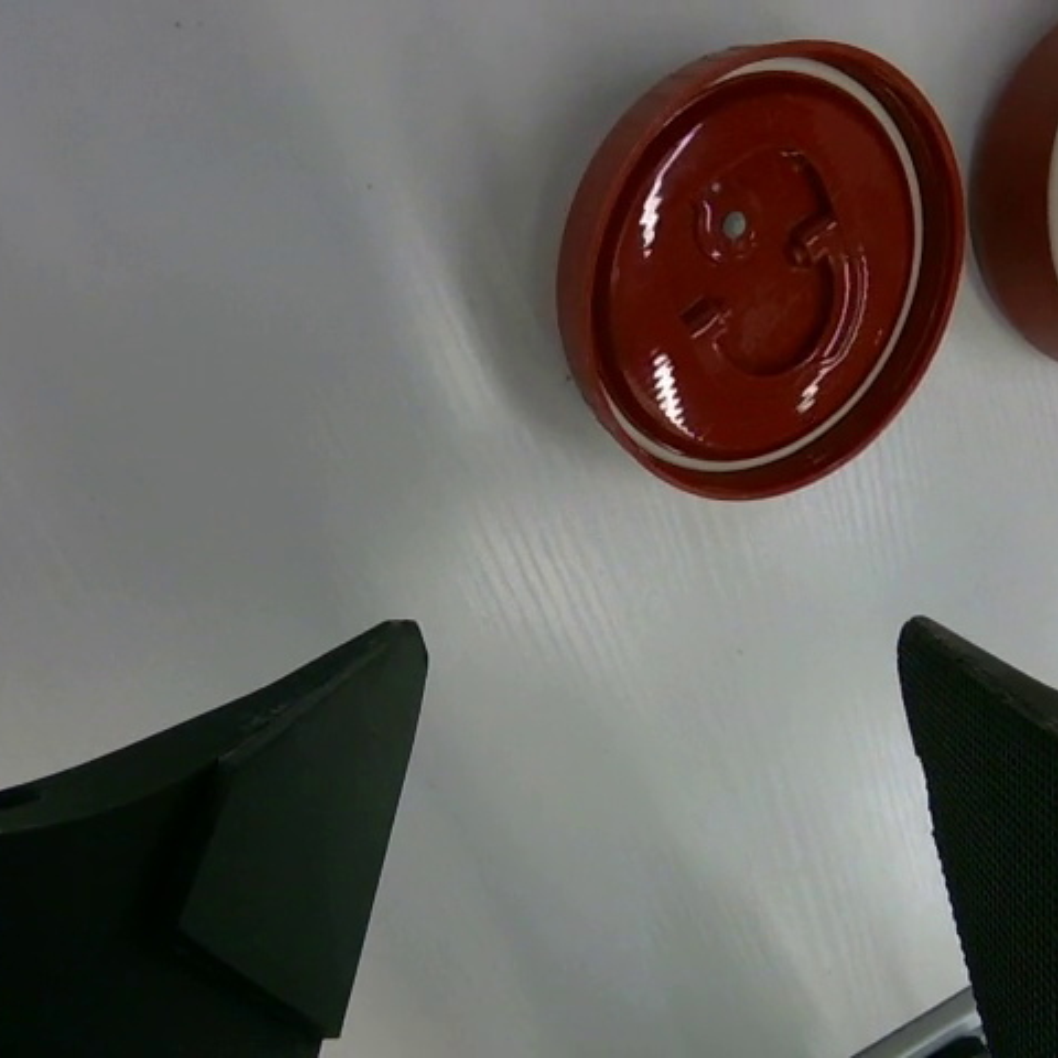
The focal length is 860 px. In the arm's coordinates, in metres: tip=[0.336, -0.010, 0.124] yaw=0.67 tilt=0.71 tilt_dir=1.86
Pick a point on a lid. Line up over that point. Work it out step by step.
Lid: at (765, 232)
Spot straight below the gripper: (547, 519)
Gap right in the image ≈ 0.056 m
Gap up in the image ≈ 0.077 m
Image right, in the arm's axes = (cos(yaw), sin(yaw)) = (cos(0.67), sin(0.67)) = (0.784, 0.621)
Image up, in the arm's axes = (-sin(yaw), cos(yaw)) = (-0.621, 0.784)
Move = gap right * image right + gap up * image up = 0.056 * (0.784, 0.621) + 0.077 * (-0.621, 0.784) = (-0.004, 0.095) m
New position = tip + move = (0.336, -0.010) + (-0.004, 0.095) = (0.332, 0.085) m
Distance to move = sqrt((-0.004)^2 + 0.095^2) = 0.095 m
Lined up already (within 0.02 m)? 0.095 >= 0.02, so no
